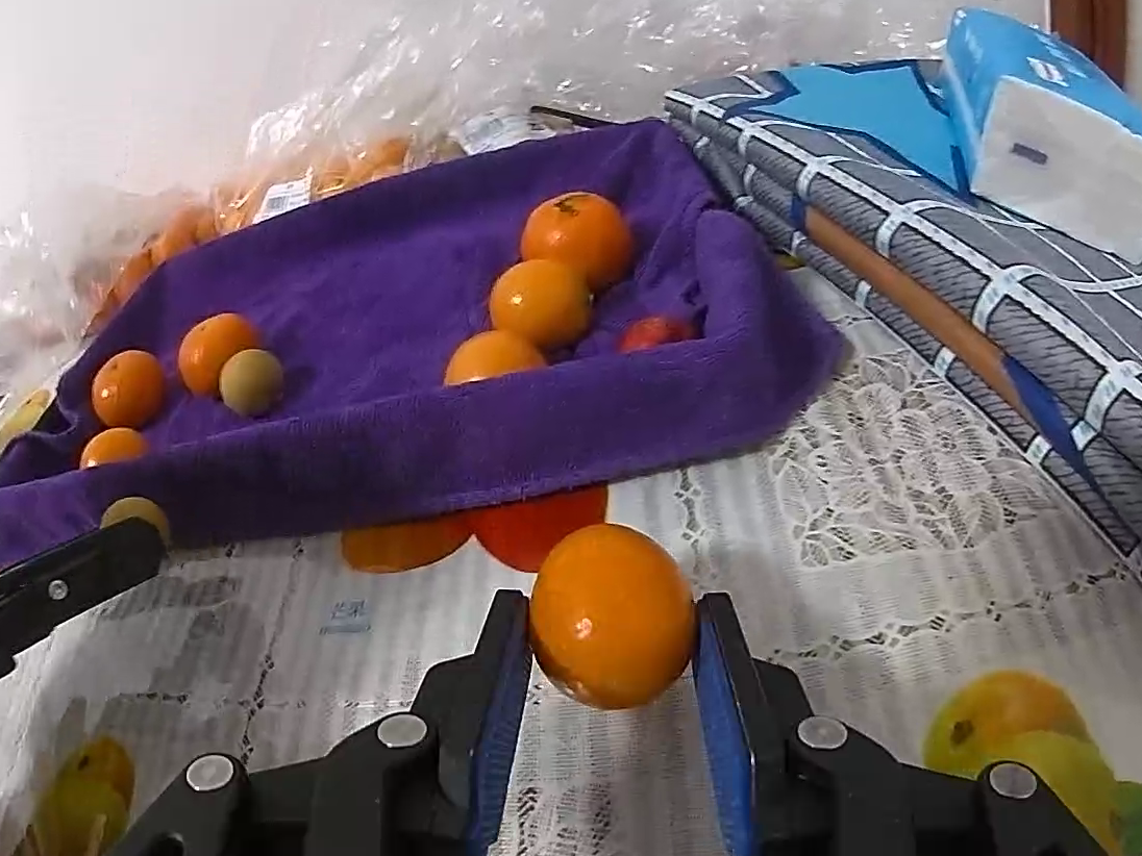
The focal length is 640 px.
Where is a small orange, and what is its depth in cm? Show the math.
Pixel: (613, 630)
Endpoints: (531, 622), (693, 609)
Apparent size = √((693 − 531)² + (622 − 609)²) = 163 px
Physical size ≈ 2.8 cm
Depth = focal length × physical size / apparent size = 640 × 2.8 / 163 = 11.0 cm
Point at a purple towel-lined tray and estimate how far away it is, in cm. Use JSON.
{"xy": [365, 286], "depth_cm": 29.1}
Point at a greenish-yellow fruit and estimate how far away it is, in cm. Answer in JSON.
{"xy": [1001, 705], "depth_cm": 11.1}
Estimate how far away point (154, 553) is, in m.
0.145
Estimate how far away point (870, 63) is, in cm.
29.7
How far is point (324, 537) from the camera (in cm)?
18.5
